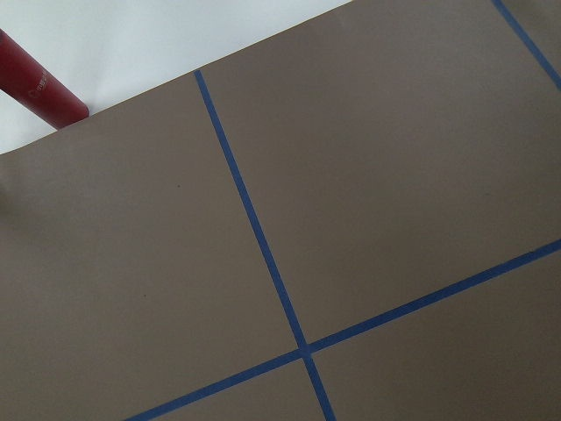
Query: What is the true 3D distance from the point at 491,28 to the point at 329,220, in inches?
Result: The straight-line distance between the point at 491,28 and the point at 329,220 is 12.9 in.
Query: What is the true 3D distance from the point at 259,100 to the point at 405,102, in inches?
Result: The straight-line distance between the point at 259,100 and the point at 405,102 is 7.4 in.
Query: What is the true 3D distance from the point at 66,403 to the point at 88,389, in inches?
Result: The straight-line distance between the point at 66,403 and the point at 88,389 is 1.2 in.
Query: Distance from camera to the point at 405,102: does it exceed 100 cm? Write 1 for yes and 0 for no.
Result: 0
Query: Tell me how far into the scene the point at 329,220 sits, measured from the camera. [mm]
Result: From the lens, the point at 329,220 is about 479 mm away.
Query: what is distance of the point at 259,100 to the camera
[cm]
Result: In camera coordinates, the point at 259,100 has a depth of 53.9 cm.
